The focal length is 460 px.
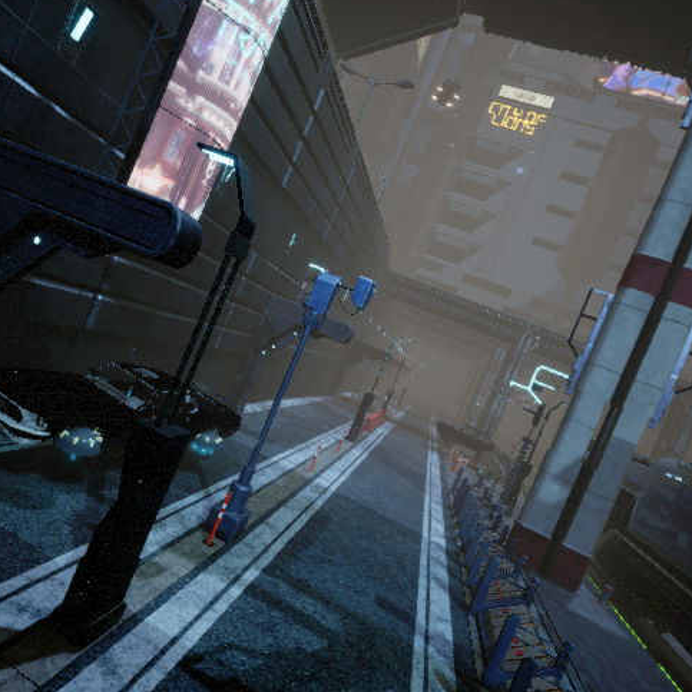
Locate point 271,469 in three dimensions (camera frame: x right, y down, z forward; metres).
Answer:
(-2.21, 3.60, 13.31)

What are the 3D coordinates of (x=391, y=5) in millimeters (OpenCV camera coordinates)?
(1989, -15176, 20578)

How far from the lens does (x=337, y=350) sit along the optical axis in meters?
33.3

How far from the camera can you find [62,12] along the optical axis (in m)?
6.95

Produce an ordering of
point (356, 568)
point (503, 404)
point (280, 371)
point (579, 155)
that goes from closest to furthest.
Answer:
point (356, 568), point (280, 371), point (503, 404), point (579, 155)

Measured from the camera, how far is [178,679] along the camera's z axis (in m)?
5.03

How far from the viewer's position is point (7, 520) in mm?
6321

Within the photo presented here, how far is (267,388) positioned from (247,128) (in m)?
13.3

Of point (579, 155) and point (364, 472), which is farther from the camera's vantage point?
point (579, 155)

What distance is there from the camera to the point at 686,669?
507 inches

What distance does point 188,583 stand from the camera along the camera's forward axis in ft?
22.1

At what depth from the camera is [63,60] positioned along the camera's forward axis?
285 inches

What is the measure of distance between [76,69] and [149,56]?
1.74 meters

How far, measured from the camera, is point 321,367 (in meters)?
31.8

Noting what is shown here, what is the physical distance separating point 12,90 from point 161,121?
11.6 feet

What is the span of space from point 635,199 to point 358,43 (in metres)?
73.9

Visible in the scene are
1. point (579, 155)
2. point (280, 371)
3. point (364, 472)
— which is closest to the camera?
point (364, 472)

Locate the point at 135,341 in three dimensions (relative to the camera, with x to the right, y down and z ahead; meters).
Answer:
(-5.50, -0.11, 11.70)

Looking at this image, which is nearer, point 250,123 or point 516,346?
point 250,123

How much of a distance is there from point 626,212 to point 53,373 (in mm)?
91822

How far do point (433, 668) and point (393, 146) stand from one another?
79970mm

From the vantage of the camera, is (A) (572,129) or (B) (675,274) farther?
(A) (572,129)

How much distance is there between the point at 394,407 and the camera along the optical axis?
5067 centimetres
